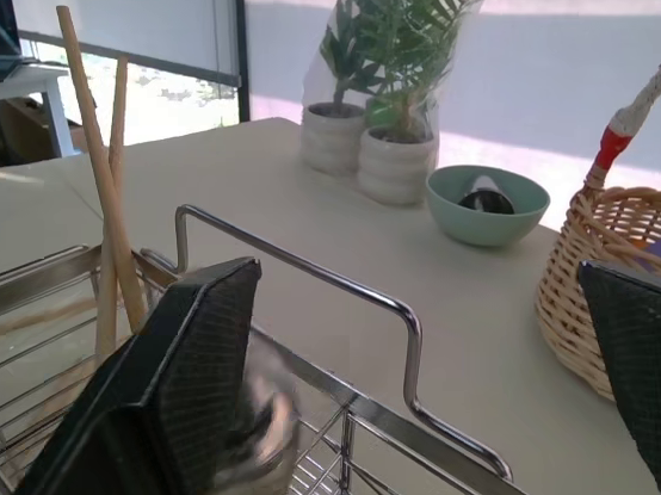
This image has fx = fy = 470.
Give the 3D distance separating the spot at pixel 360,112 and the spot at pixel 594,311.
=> 544 mm
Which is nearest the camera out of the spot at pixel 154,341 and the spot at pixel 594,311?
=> The spot at pixel 154,341, by the look of it.
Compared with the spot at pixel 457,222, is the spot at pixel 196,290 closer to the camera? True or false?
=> True.
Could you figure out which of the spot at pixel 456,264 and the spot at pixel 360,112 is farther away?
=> The spot at pixel 360,112 is further.
